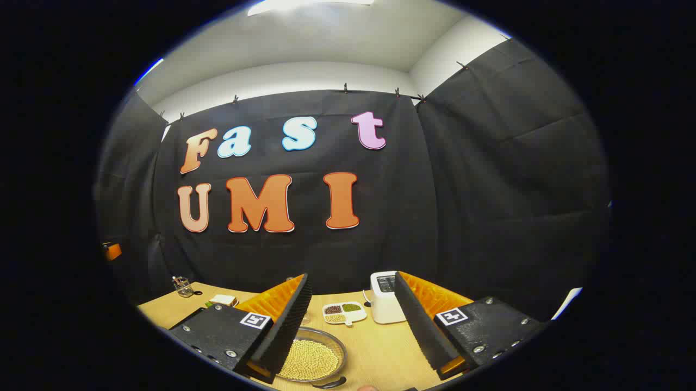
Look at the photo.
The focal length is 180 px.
depth from camera for the white toaster seen at (383, 298) 41.2 centimeters
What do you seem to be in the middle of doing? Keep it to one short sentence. I seem to be getting ready to handle food items on the table, though the exact task isn't clear.
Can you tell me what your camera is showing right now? A two-jawed gripper is over a wooden table holding a bowl of pale yellow beans, a sectioned dish and a white appliance, with black cloth behind it bearing colourful letters that read "Fast UMI".
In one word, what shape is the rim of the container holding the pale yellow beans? Round
What depth does the camera see the spot at pixel (372, 270) at? 82.6 centimeters
